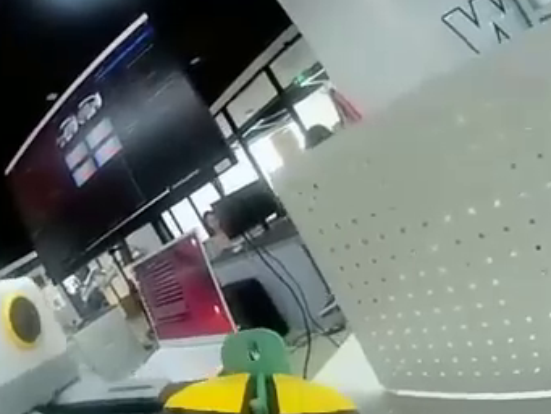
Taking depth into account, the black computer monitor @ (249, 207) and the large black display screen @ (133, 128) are 232.1 cm apart.
